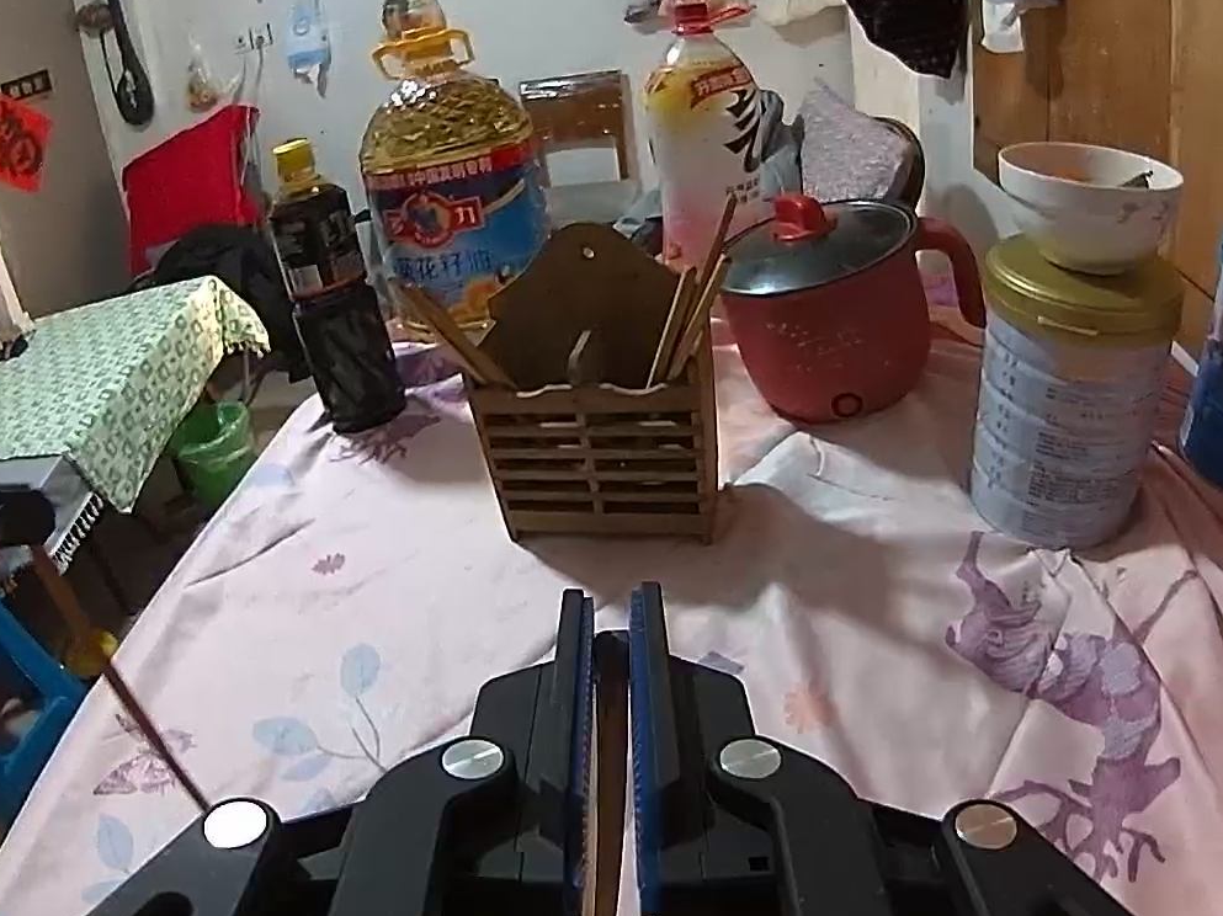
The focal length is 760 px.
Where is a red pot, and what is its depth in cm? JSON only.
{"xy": [820, 294], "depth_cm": 50.0}
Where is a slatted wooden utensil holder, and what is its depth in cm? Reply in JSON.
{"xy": [581, 461], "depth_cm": 48.0}
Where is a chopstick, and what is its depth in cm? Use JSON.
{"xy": [416, 299], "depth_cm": 41.2}
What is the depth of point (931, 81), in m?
1.400
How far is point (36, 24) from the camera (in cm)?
205.5
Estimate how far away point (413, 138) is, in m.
0.636
